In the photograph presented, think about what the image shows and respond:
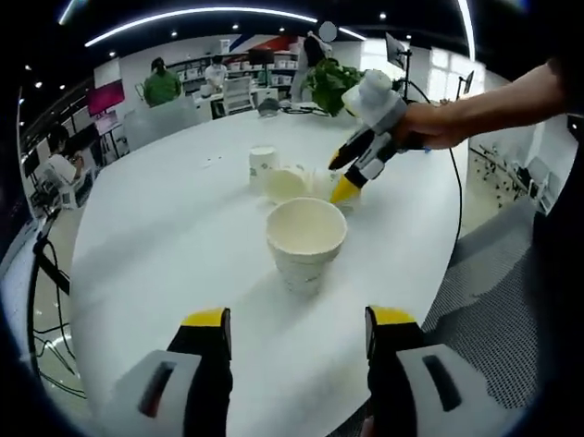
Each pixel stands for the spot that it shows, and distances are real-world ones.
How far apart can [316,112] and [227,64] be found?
195.79 inches

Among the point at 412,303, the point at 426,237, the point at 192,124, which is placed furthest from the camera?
the point at 192,124

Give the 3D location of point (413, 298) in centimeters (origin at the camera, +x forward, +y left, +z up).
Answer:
(21.4, -16.5, -11.0)

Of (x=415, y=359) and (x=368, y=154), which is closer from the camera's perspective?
(x=415, y=359)

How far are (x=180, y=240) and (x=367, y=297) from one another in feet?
1.018

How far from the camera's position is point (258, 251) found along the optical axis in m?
0.287

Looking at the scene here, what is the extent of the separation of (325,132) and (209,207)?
0.544 metres

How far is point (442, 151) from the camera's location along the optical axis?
0.665 meters

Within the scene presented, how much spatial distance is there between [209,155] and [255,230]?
38.9 centimetres

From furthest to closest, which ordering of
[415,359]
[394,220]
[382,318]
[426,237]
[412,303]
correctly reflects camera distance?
[394,220] > [426,237] > [412,303] > [382,318] > [415,359]

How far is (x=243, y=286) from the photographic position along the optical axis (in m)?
0.243

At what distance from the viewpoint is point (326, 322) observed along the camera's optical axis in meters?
0.205

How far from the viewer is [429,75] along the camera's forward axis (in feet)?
9.955

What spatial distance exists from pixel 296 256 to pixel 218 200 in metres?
0.284

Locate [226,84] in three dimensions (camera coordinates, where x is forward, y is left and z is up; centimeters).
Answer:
(234.0, 100.3, 202.1)

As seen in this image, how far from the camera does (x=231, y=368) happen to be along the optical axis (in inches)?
6.43

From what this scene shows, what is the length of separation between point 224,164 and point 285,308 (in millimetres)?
423

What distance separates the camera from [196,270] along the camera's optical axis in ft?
0.853

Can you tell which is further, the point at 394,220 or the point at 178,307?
the point at 394,220

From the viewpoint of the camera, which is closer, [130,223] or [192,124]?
[130,223]

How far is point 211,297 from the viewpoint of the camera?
0.230m

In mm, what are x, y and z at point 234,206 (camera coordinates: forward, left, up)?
(368, 111, 23)

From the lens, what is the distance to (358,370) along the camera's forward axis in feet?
0.519
